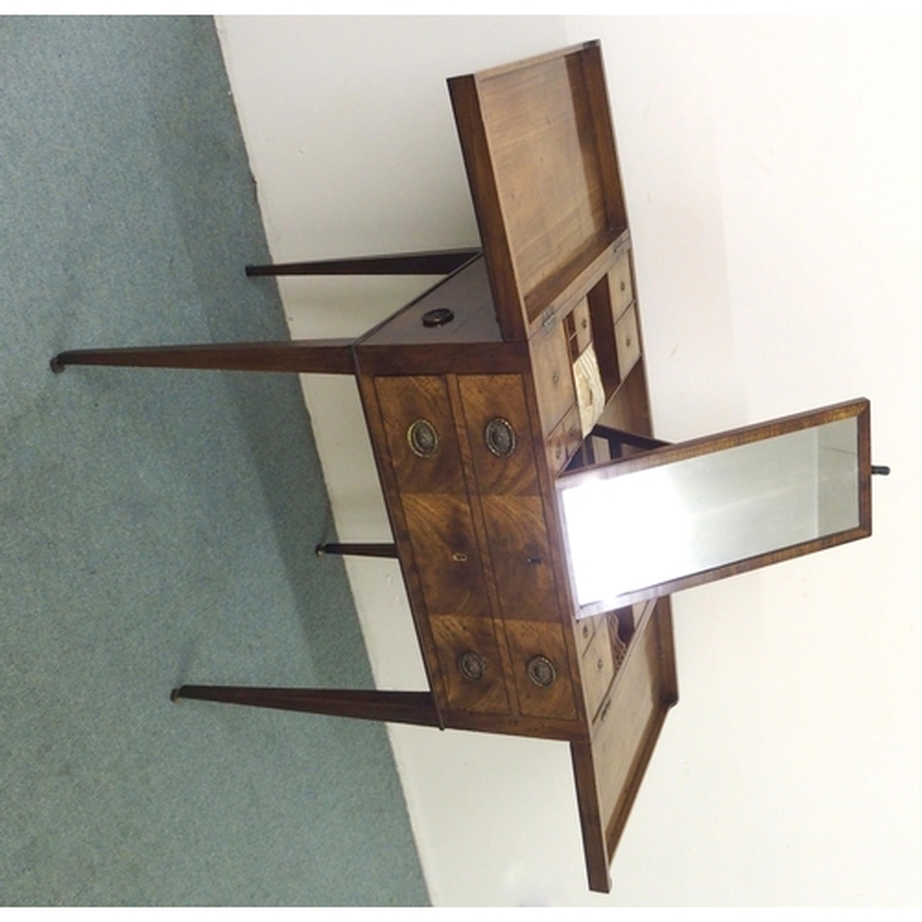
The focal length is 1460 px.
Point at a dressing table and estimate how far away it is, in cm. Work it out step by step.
Pixel: (517, 449)
Edges: (487, 72), (591, 884)
Size in the image = √((591 - 487)² + (884 - 72)²) = 819 px
Actual size ≈ 129.1 cm
Depth = focal length · actual size / size in the image = 1460 · 129.1 / 819 = 230.1 cm
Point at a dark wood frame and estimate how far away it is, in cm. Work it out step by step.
Pixel: (720, 447)
Edges: (568, 550), (867, 447)
Size in the image = √((867 - 568)² + (550 - 447)²) = 316 px
Actual size ≈ 48.7 cm
Depth = focal length · actual size / size in the image = 1460 · 48.7 / 316 = 225.0 cm
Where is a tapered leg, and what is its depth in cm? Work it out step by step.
Pixel: (229, 358)
Edges: (52, 362), (351, 354)
Size in the image = √((351 - 52)² + (362 - 354)²) = 299 px
Actual size ≈ 46.9 cm
Depth = focal length · actual size / size in the image = 1460 · 46.9 / 299 = 229.0 cm
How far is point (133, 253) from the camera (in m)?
2.62
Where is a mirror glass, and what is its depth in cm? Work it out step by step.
Pixel: (707, 508)
Edges: (570, 548), (858, 467)
Size in the image = √((858 - 570)² + (548 - 467)²) = 299 px
Actual size ≈ 47.5 cm
Depth = focal length · actual size / size in the image = 1460 · 47.5 / 299 = 231.9 cm
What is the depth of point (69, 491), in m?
2.49
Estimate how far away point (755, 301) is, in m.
2.68
